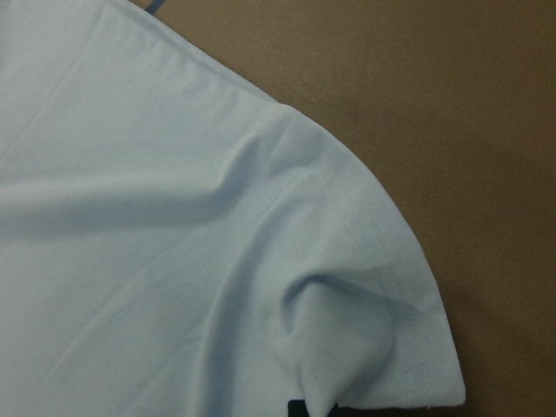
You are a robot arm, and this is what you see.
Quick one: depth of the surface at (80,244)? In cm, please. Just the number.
26.9
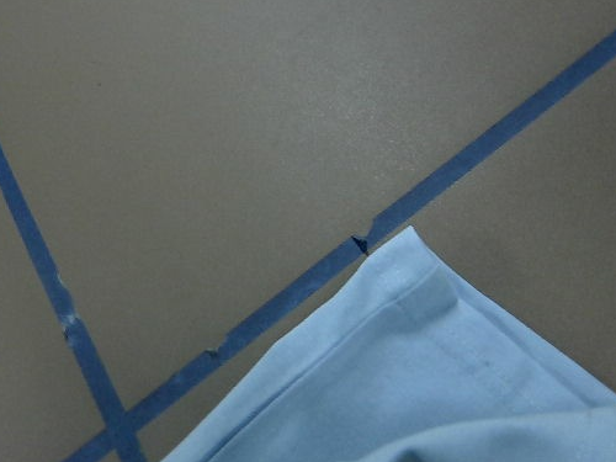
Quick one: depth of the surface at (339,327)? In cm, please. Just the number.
22.9
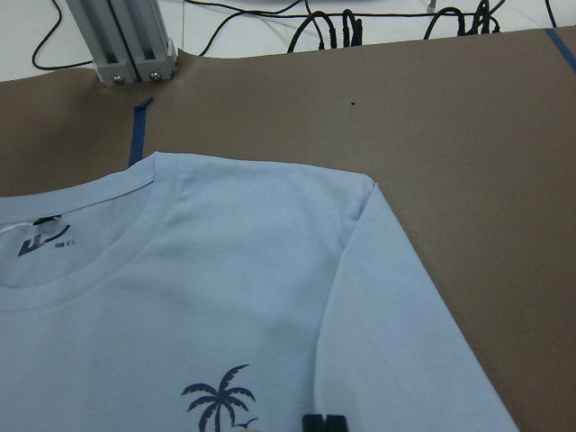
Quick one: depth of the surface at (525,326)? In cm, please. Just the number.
25.7
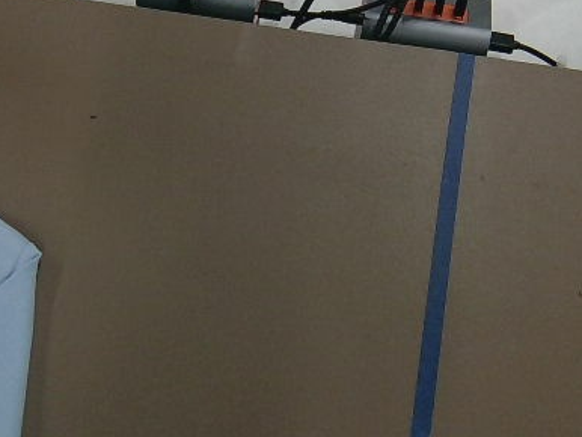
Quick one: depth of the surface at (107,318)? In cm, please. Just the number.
38.4
